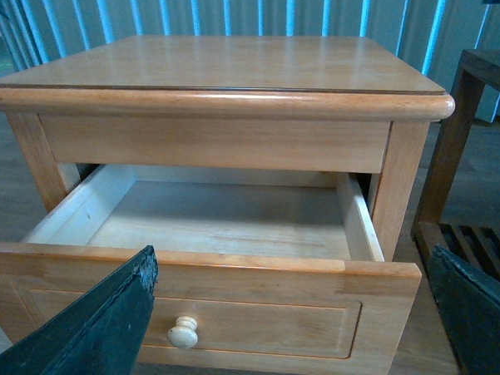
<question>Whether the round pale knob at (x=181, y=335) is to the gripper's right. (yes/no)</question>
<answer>No</answer>
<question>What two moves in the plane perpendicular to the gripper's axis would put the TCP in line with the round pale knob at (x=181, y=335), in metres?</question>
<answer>0.072 m to the left, 0.179 m down</answer>
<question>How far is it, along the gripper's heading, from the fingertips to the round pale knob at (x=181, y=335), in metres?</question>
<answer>0.096 m</answer>
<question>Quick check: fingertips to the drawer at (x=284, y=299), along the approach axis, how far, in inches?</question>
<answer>4.2 in</answer>
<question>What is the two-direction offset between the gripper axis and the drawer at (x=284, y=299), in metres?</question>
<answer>0.012 m to the right, 0.147 m down</answer>
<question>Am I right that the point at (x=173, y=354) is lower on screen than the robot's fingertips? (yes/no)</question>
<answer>Yes</answer>
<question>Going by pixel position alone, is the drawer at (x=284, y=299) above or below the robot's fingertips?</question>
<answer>Below</answer>
